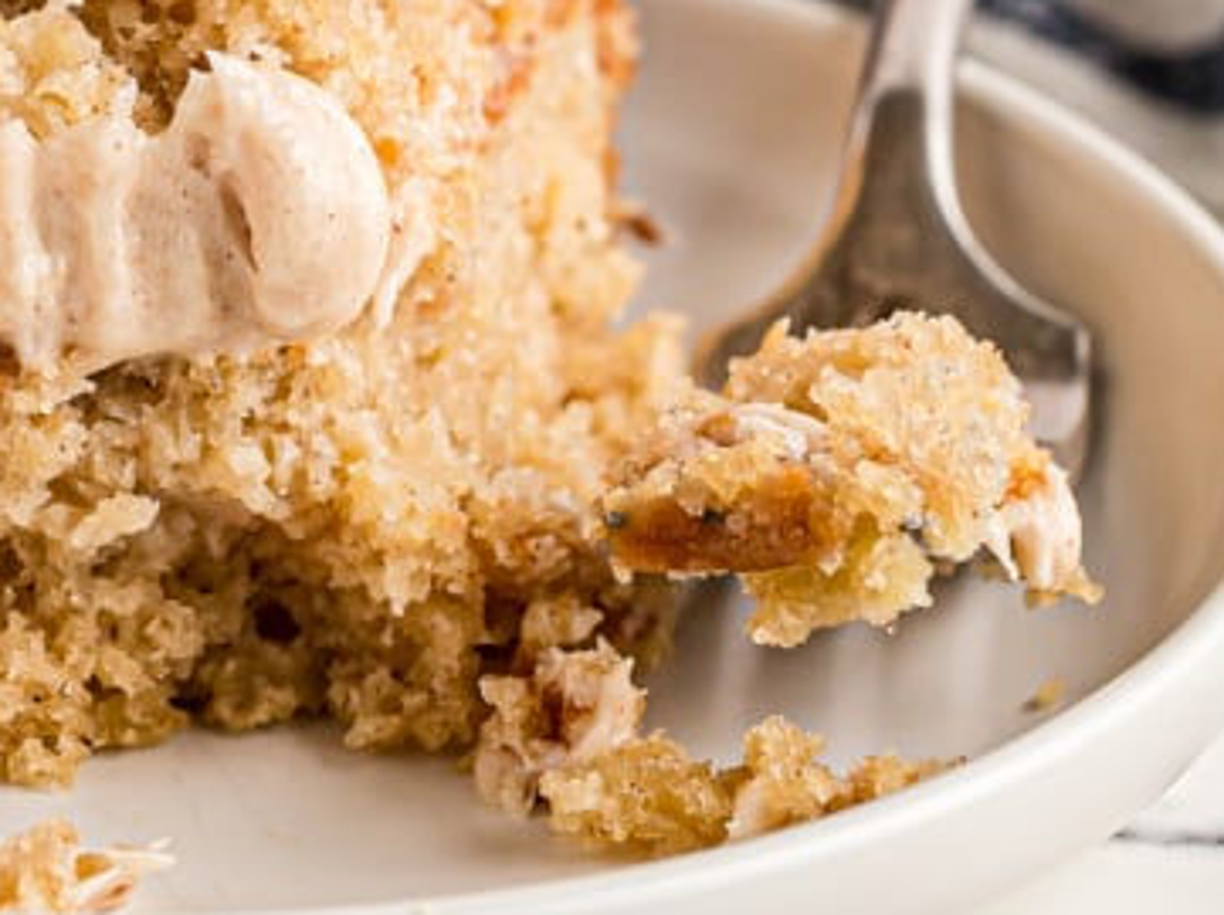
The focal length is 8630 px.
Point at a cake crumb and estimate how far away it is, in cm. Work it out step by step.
Pixel: (852, 479)
Opposite edges: (612, 496), (1056, 465)
Size in the image = √((1056 - 612)² + (496 - 465)²) = 445 px
Actual size ≈ 2.5 cm
Depth = focal length · actual size / size in the image = 8630 · 2.5 / 445 = 48.5 cm
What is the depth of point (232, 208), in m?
0.490
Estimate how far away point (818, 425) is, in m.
0.491
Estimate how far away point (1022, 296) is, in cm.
52.5
